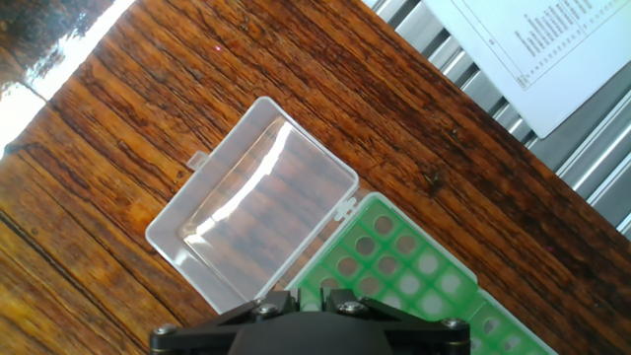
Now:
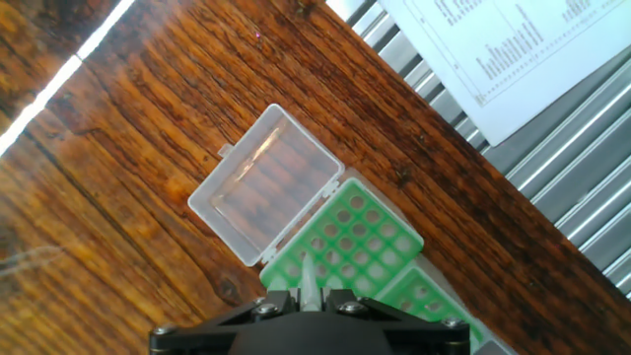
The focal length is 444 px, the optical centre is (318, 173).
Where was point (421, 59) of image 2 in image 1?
[448, 35]
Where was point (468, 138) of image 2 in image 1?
[511, 129]
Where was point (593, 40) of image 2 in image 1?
out of view
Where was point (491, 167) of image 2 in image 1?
[540, 163]
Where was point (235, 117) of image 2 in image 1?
[217, 119]
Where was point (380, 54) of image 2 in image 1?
[397, 31]
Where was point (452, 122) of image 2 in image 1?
[490, 111]
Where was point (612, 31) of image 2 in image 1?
out of view
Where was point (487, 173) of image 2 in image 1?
[536, 171]
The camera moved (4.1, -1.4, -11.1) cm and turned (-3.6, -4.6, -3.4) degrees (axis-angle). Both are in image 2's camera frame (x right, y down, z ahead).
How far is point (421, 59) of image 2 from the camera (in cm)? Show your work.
Same point in image 1: (448, 35)
Lens distortion: small
Without the rotation = (448, 35) rotated by (3.6, 4.6, 3.4) degrees = (500, 9)
Parallax in x = 500 - 421 = 79 px
Pixels from centre = 500 - 318 = 182 px
Depth = (focal length * move right - pixels from centre * move ahead) / parallax = (444 * 4.1 - 182 * (-11.1)) / 79 = (1820.4 - (-2020.2)) / 79 = 3840.6 / 79 = 48.6 cm
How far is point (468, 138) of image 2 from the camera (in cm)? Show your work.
Same point in image 1: (511, 129)
Lens distortion: small
Without the rotation = (511, 129) rotated by (3.6, 4.6, 3.4) degrees = (560, 111)
Parallax in x = 560 - 468 = 92 px
Pixels from centre = 560 - 318 = 242 px
Depth = (focal length * move right - pixels from centre * move ahead) / parallax = (444 * 4.1 - 242 * (-11.1)) / 92 = (1820.4 - (-2686.2)) / 92 = 4506.6 / 92 = 49.0 cm
